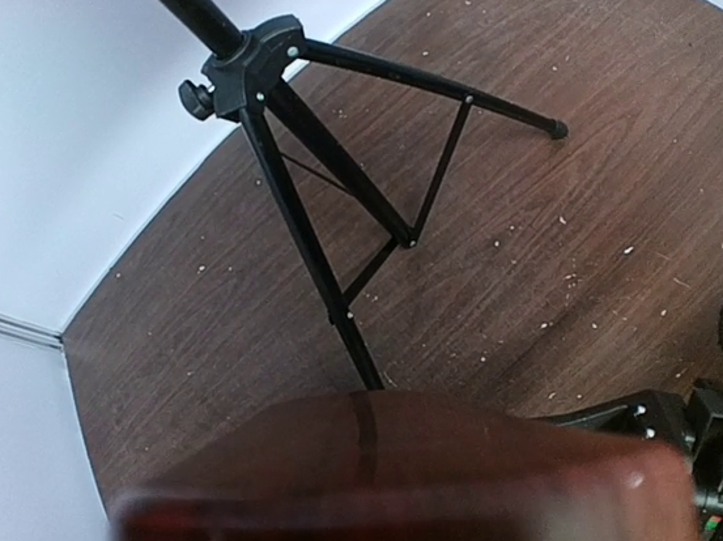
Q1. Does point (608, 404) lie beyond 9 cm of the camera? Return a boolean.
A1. true

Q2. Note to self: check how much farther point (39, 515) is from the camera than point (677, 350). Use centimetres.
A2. approx. 16.0 cm

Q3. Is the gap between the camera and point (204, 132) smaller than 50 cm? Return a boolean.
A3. false

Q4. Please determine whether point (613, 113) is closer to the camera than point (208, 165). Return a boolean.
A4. true

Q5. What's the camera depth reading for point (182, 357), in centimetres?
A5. approx. 53.5 cm

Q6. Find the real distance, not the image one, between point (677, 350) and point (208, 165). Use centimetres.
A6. approx. 65.1 cm

